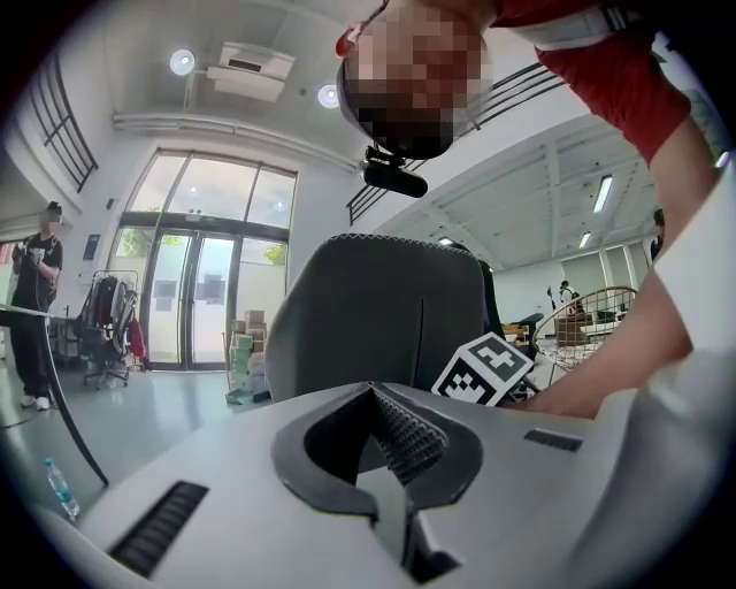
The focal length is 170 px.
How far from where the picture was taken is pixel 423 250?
242 mm

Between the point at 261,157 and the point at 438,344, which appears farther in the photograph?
the point at 261,157

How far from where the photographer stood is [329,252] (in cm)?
20.5

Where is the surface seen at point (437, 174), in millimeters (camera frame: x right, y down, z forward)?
(941, -1672, 2020)

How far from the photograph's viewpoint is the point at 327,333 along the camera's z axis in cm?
20.8

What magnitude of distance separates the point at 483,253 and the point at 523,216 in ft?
5.98

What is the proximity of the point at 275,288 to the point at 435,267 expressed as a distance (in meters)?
3.41

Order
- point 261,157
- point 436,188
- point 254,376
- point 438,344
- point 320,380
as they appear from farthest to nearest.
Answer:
point 261,157 > point 436,188 > point 254,376 > point 438,344 > point 320,380

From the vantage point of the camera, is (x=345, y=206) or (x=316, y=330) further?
(x=345, y=206)

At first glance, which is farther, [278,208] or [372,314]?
[278,208]

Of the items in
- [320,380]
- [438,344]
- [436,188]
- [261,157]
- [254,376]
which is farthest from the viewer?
[261,157]

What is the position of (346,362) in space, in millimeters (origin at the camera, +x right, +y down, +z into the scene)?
(-29, 87, 215)

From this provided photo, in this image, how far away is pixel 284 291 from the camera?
3178 millimetres

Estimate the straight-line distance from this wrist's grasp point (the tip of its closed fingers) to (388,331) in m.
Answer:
0.12

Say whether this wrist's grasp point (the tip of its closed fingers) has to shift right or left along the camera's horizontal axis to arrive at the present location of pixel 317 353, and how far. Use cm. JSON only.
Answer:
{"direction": "left", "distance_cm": 7.2}

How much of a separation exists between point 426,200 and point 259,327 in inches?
118.63

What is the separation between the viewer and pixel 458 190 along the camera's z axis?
233.5 cm

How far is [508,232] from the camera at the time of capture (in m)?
3.37

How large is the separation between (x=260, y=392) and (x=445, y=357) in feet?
6.68

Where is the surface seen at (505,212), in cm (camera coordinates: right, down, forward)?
(264.2, -161.9, 267.6)

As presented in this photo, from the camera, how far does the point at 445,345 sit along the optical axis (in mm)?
256

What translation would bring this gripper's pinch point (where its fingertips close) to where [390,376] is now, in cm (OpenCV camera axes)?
(2.2, 6.1, 12.0)

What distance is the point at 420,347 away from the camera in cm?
24.3

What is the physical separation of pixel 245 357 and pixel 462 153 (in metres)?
3.63

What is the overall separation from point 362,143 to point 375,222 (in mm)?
2577

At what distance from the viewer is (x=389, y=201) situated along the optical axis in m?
2.77

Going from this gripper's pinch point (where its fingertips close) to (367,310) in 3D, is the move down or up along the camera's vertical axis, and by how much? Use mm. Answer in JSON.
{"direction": "up", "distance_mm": 35}
